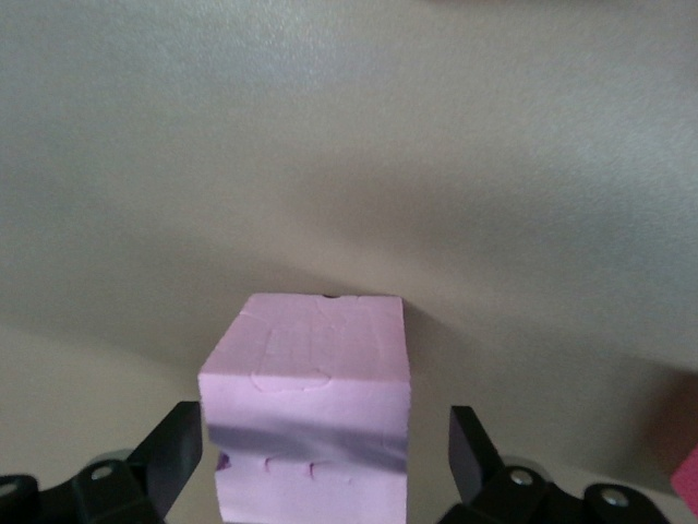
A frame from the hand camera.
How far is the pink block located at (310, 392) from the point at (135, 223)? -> Approximately 4.2 inches
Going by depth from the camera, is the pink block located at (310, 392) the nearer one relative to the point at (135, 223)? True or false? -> True
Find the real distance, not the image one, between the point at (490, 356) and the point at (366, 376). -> Approximately 3.1 inches
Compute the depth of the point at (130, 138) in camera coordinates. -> Approximately 6.3 inches
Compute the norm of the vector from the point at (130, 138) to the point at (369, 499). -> Approximately 6.0 inches
